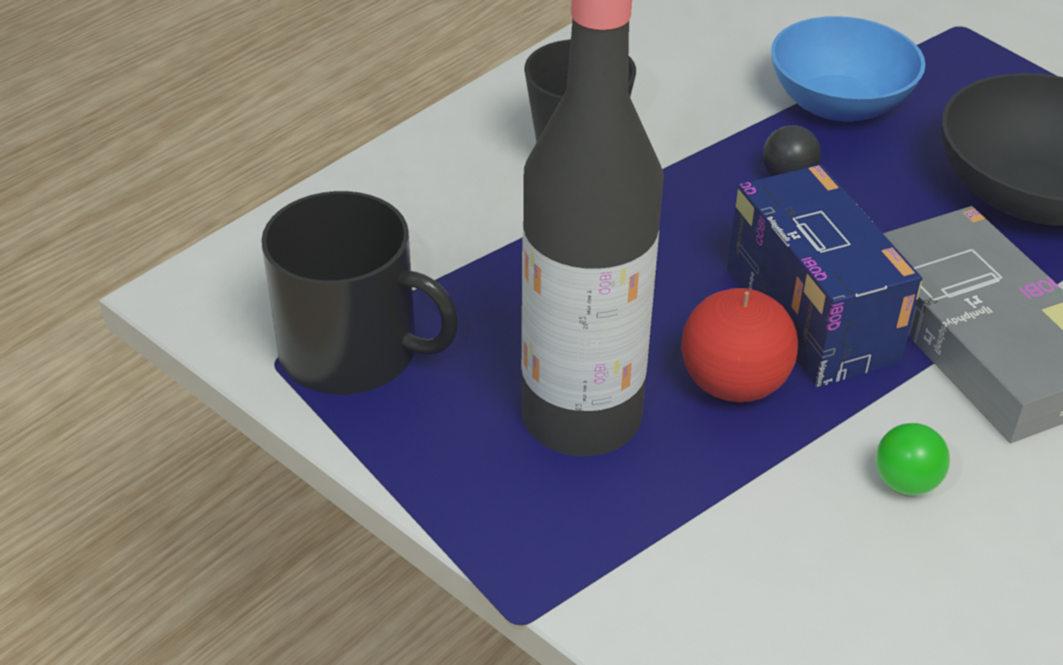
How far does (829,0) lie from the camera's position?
1286 millimetres

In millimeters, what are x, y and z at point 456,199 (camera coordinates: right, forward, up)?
(-56, 1072, 98)

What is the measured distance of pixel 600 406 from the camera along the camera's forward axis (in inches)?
33.73

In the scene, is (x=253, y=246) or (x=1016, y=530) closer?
(x=1016, y=530)

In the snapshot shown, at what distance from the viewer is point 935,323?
933 millimetres

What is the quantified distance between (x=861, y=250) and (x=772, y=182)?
85 millimetres

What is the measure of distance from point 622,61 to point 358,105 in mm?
1728

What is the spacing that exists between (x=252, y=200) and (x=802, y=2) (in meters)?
1.150

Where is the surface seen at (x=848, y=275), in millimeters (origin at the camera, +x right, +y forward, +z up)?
(196, 897, 35)

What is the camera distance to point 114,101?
2408mm

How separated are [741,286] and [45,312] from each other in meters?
1.317

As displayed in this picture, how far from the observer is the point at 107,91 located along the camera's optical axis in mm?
2429

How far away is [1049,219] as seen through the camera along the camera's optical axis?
3.332 ft

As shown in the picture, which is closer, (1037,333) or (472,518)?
(472,518)

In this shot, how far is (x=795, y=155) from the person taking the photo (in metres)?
1.058

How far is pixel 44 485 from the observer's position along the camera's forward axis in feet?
5.897

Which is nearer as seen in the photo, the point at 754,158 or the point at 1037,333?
the point at 1037,333

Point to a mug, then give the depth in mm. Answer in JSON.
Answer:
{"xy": [351, 313], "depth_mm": 876}
